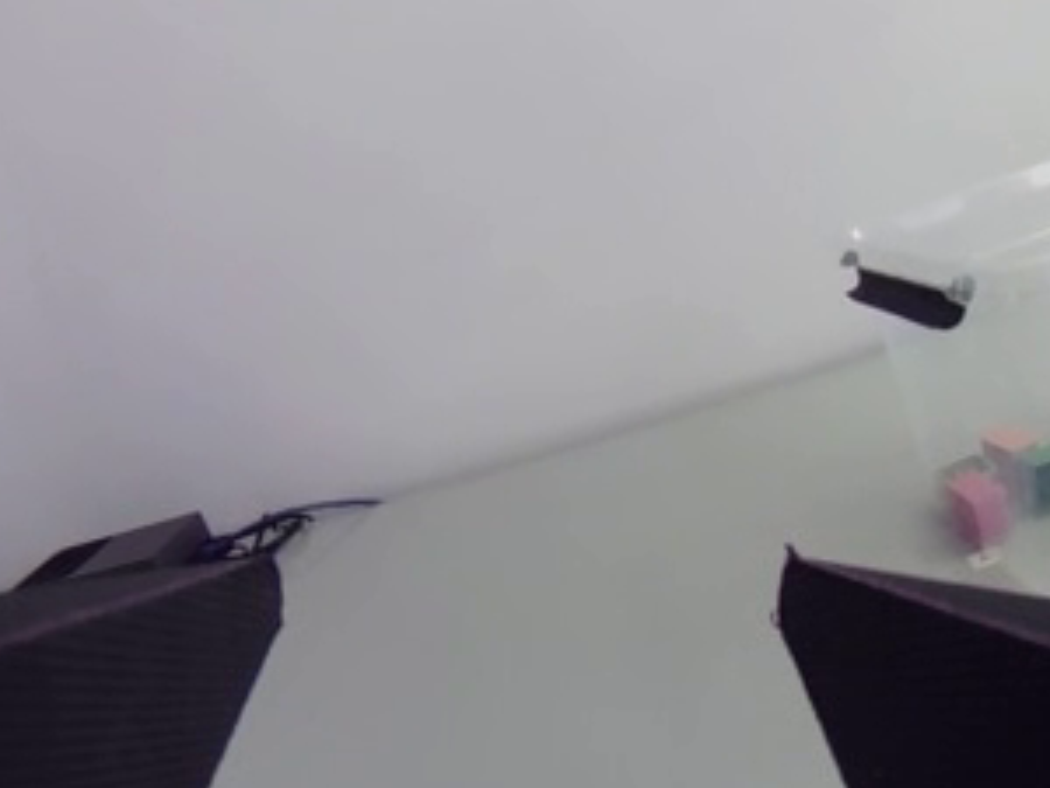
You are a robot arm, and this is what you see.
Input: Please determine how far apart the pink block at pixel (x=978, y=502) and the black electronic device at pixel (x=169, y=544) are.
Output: roughly 706 millimeters
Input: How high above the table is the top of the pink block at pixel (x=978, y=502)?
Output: roughly 33 millimeters
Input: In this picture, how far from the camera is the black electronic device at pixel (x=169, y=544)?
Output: roughly 729 millimeters
